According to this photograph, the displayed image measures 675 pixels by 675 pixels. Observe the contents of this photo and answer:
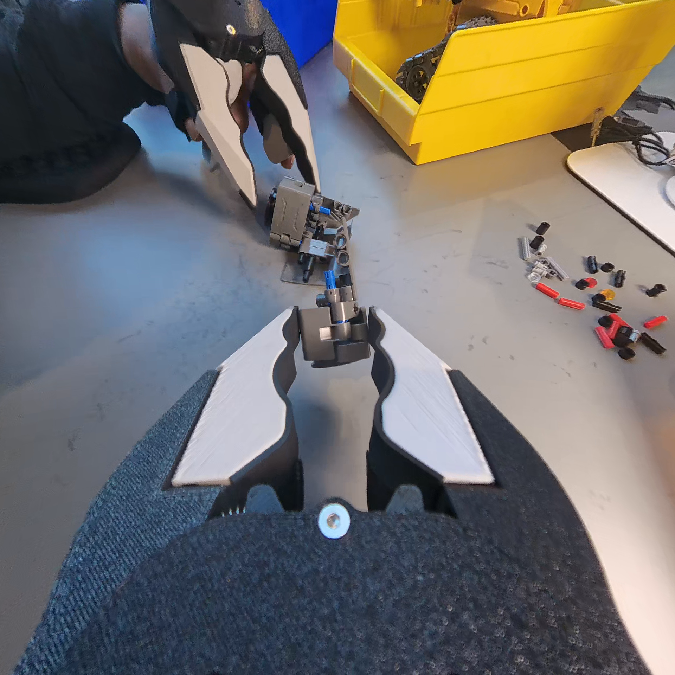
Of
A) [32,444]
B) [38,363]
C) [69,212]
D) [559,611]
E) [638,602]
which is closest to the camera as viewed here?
[559,611]

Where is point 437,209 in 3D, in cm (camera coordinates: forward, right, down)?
(26.5, 9.4, -12.0)

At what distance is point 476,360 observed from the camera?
19.1cm

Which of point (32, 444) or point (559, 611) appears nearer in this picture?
point (559, 611)

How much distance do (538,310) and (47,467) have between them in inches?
13.00

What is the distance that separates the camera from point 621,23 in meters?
0.239

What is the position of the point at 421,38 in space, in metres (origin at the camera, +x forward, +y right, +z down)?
(0.362, 0.108, -0.382)

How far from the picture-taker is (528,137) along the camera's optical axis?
0.322 metres

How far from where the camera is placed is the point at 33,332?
0.202 metres

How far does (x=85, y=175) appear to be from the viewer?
266 millimetres

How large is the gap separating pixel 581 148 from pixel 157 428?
0.458 metres

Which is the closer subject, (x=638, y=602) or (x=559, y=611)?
(x=559, y=611)

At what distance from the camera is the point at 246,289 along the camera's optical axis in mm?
221

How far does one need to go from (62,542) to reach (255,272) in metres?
0.193

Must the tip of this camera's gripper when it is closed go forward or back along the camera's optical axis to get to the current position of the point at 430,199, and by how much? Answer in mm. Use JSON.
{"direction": "forward", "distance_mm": 119}

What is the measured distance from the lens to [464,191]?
0.278 meters

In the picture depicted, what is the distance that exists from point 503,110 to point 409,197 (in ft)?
0.405

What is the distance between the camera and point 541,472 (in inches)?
2.51

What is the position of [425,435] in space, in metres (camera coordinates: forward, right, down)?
(0.072, 0.022, 0.025)

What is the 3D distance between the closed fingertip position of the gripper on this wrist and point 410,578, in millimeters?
121

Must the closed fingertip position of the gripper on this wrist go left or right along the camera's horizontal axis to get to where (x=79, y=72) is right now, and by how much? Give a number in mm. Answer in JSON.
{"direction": "left", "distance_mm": 215}

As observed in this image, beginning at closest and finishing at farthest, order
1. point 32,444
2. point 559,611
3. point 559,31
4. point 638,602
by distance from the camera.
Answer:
point 559,611, point 638,602, point 32,444, point 559,31

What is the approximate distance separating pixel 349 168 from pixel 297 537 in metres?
0.327

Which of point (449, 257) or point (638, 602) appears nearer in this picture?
point (638, 602)

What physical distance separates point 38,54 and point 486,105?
37.8 centimetres

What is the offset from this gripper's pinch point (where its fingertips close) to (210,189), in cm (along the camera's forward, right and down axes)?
(12.7, -12.5, -13.2)

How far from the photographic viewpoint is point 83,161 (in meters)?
0.270
